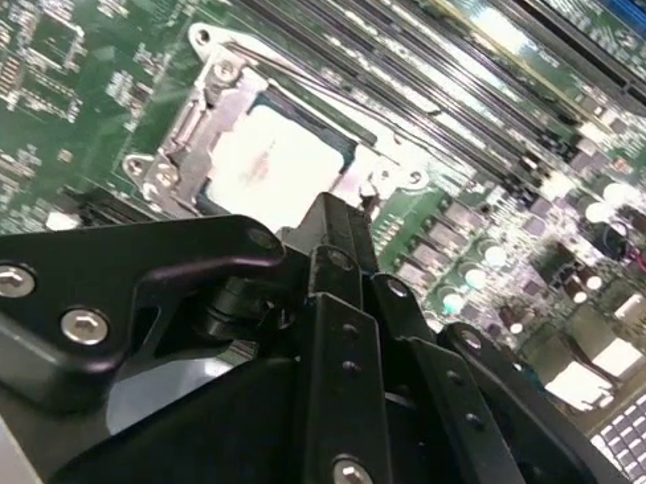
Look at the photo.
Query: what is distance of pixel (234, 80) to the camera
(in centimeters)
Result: Depth: 18.7 centimeters.
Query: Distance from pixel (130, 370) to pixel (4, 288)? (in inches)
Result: 1.2 inches
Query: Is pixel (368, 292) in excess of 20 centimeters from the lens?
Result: no
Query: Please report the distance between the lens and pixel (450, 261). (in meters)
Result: Somewhere near 0.226 meters.
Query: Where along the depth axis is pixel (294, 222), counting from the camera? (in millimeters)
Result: 209 millimeters, roughly.
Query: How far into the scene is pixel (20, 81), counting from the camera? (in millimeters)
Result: Its depth is about 191 millimeters.
